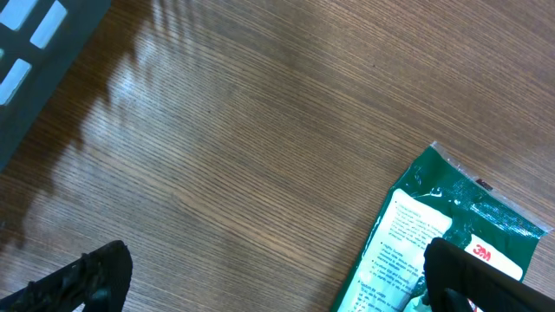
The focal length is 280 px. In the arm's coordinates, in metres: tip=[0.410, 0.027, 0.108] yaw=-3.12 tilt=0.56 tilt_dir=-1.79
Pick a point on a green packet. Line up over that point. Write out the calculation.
Green packet: at (442, 204)
Spot straight below the gripper: (253, 214)
Error right in the picture ≈ 0.152 m
Error up in the picture ≈ 0.008 m
Picture right, in the arm's axes = (cos(yaw), sin(yaw)) = (cos(-3.12), sin(-3.12)) = (-1.000, -0.022)
Picture up, in the arm's axes = (-sin(yaw), cos(yaw)) = (0.022, -1.000)
Move = error right × picture right + error up × picture up = 0.152 × (-1.000, -0.022) + 0.008 × (0.022, -1.000) = (-0.152, -0.011) m
Target = tip + move = (0.410, 0.027) + (-0.152, -0.011) = (0.258, 0.016) m
Length of the move = √((-0.152)² + (-0.011)²) = 0.152 m
Lined up before moving (within 0.02 m)? 0.152 ≥ 0.02, so no
